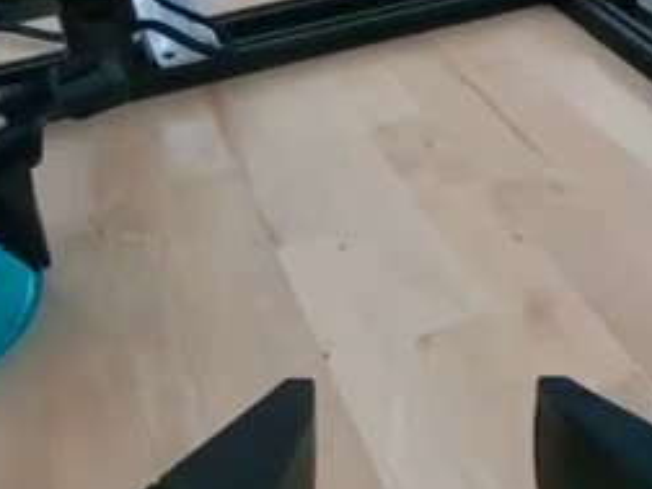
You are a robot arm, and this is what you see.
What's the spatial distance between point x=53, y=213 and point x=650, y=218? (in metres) about 0.363 m
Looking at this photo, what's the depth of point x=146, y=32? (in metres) about 0.650 m
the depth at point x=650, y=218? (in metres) about 0.484 m
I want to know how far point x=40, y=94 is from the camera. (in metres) about 0.419 m
